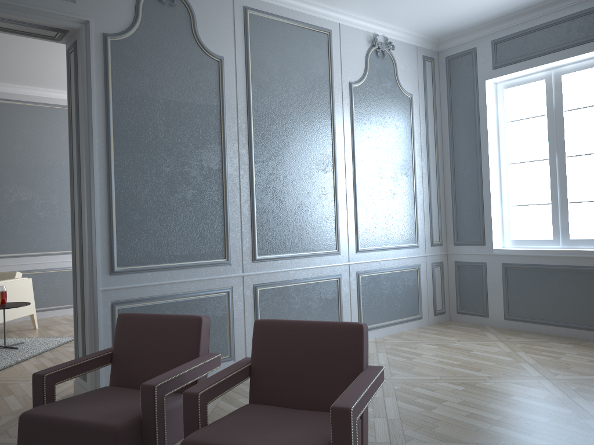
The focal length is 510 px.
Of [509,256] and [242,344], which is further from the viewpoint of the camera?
[509,256]

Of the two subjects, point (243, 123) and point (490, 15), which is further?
point (490, 15)

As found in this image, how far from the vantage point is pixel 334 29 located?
13.9ft

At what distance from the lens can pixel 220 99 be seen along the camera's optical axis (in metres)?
3.55

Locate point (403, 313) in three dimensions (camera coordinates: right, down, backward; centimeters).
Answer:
(96, 90, -463)

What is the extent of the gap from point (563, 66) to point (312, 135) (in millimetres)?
2230

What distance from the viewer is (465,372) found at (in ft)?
10.9

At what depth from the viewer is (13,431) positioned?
261 cm

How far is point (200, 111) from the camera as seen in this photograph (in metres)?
3.45

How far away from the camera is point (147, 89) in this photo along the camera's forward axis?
10.6 feet

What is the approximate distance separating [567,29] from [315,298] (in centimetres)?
295

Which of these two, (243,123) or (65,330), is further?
(65,330)

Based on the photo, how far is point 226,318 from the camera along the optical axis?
3505mm

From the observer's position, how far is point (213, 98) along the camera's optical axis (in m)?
3.51

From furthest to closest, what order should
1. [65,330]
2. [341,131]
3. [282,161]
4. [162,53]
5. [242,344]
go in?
[65,330] > [341,131] > [282,161] > [242,344] > [162,53]

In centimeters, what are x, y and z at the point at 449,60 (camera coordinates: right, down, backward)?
(149, -149, -501)

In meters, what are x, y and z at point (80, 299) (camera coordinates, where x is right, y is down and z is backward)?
(-1.29, 0.51, -3.07)

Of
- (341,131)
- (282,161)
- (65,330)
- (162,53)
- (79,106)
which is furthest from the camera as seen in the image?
(65,330)

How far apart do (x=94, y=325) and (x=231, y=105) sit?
5.54 ft

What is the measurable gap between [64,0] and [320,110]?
1955mm

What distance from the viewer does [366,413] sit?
185 cm

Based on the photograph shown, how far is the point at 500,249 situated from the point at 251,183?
242 centimetres

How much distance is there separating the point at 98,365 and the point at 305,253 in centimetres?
201
